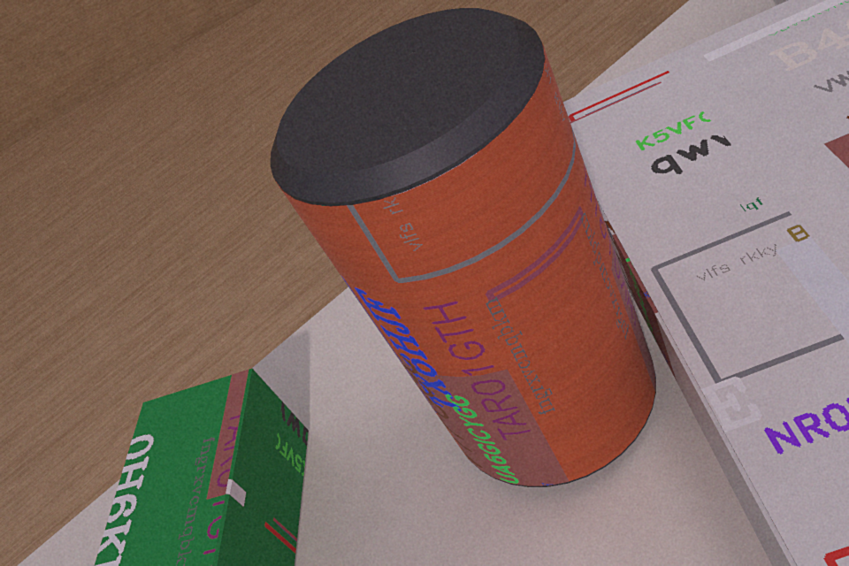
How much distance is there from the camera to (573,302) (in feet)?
0.599

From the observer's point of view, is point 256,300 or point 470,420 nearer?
point 470,420

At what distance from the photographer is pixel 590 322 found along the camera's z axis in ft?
0.622

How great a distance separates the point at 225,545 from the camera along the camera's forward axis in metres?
0.215

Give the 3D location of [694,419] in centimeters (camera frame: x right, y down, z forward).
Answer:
(7.8, 3.9, 22.4)

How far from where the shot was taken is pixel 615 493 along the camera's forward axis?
219mm

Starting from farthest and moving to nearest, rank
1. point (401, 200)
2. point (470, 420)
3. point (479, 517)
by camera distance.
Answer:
point (479, 517) → point (470, 420) → point (401, 200)

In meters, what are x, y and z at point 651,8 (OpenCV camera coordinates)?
(0.577, -0.698, 1.987)

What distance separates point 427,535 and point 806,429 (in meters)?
0.112

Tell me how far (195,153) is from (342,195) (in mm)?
2486

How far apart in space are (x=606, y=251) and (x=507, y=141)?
2.09 inches

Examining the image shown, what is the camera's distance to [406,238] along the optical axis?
15.8cm

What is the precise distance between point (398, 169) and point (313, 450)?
154 mm

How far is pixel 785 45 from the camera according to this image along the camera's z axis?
0.879 feet

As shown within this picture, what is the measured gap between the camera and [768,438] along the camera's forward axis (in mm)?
176

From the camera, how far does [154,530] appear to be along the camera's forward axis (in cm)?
22.5

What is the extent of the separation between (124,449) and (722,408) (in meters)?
1.653

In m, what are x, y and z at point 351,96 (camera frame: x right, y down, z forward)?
(-0.016, -0.042, 0.175)

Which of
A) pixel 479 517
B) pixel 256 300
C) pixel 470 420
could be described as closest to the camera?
pixel 470 420

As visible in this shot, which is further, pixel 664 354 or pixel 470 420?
pixel 664 354

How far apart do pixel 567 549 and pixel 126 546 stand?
0.125 m

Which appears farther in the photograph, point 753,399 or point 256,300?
point 256,300

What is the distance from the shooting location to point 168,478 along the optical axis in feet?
0.778
